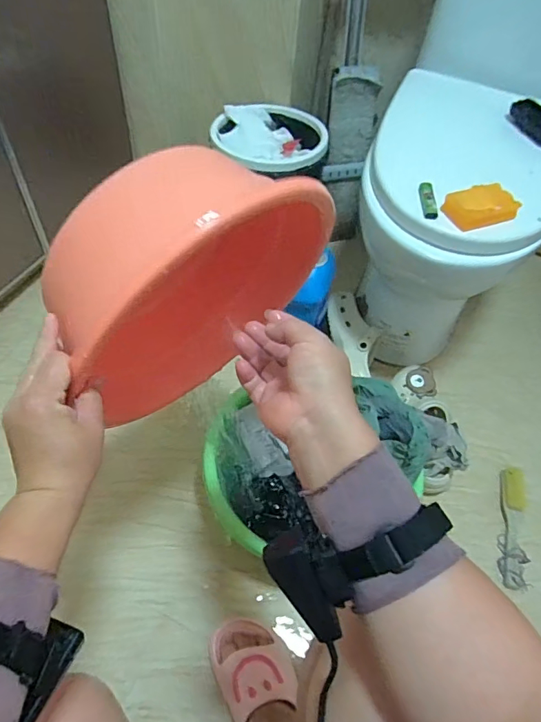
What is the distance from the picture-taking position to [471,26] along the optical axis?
939 millimetres

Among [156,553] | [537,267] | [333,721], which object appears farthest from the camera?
[537,267]

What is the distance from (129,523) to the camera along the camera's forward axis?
81.7cm

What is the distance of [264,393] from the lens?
410 millimetres

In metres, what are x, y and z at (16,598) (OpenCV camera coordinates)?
(-0.160, 0.150, 0.289)

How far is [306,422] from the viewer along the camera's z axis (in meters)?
0.331

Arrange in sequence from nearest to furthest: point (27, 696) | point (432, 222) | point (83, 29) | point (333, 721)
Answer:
1. point (27, 696)
2. point (333, 721)
3. point (432, 222)
4. point (83, 29)

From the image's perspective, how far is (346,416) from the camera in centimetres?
32.9

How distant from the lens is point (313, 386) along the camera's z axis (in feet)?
1.096

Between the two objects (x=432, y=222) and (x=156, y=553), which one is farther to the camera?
(x=156, y=553)

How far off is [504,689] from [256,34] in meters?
1.229

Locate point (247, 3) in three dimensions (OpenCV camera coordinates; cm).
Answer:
(-4.9, -75.0, 101.9)

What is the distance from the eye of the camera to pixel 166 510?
2.770 feet

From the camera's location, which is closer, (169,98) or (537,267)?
(169,98)

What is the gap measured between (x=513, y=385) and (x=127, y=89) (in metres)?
1.176

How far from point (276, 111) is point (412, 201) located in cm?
55.9

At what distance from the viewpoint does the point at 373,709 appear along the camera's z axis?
321 millimetres

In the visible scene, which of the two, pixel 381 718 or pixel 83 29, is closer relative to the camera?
pixel 381 718

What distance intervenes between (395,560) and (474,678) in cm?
7.4

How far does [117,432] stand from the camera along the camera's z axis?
0.872m

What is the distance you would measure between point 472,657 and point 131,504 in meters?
0.683

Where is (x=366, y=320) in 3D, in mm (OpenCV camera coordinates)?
(216, -89, 1047)

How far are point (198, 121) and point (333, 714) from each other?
1.282 meters
